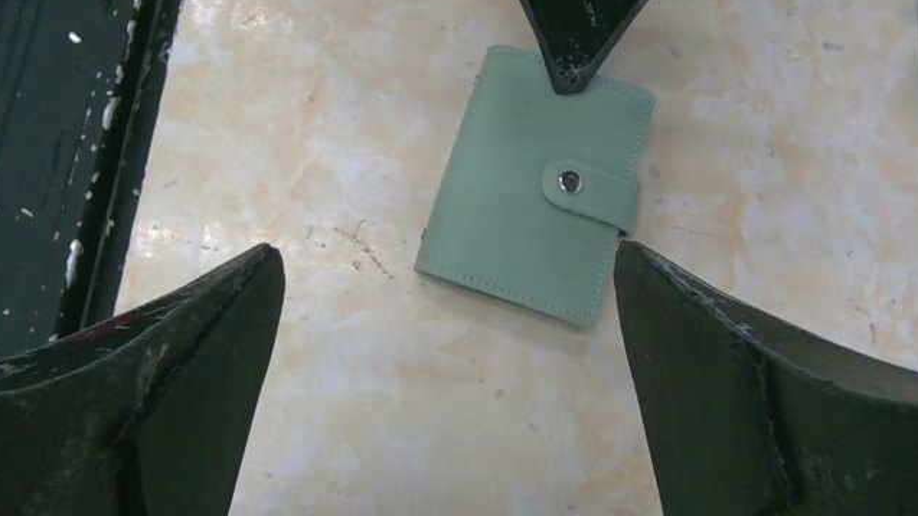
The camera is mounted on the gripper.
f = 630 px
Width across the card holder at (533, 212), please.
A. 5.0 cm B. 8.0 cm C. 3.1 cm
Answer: B.
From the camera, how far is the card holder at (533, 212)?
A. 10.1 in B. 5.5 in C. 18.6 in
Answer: A.
